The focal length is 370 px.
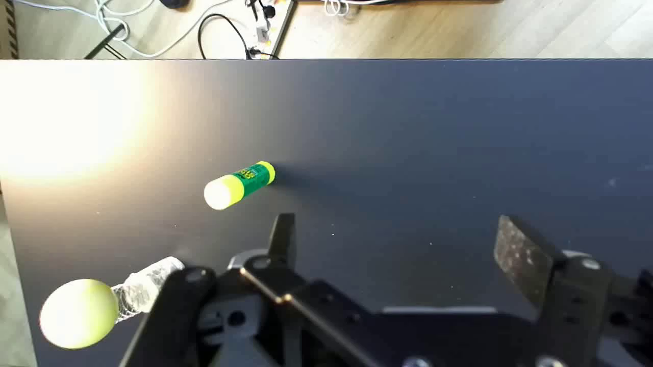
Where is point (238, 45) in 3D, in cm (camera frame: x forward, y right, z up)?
(127.5, -30.8, 47.8)

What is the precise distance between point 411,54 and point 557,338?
1141mm

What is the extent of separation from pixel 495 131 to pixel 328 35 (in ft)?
2.92

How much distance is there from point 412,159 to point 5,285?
2.32 metres

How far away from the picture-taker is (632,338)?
0.11 metres

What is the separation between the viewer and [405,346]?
7.4cm

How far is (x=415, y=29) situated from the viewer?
109.9cm

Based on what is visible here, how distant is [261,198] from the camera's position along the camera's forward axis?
498 mm

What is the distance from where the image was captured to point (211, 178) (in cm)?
51.0

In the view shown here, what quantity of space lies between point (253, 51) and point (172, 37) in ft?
1.11

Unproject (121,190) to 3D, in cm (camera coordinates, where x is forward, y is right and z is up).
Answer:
(55.6, -30.8, -0.8)

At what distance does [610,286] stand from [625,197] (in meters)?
0.35

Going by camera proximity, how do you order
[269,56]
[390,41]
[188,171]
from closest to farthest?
1. [188,171]
2. [390,41]
3. [269,56]

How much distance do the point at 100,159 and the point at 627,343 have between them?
2.030 ft

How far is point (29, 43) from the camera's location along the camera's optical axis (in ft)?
5.04

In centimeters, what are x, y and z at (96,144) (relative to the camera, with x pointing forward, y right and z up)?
(54.9, -34.1, 6.0)

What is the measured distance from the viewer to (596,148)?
1.246ft

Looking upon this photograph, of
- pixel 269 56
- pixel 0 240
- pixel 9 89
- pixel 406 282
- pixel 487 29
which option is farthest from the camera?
pixel 0 240

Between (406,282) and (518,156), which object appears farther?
(406,282)

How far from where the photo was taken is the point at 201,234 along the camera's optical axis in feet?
1.76

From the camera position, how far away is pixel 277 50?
48.11 inches

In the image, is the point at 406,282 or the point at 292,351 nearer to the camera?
the point at 292,351

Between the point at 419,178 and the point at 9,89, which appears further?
the point at 9,89
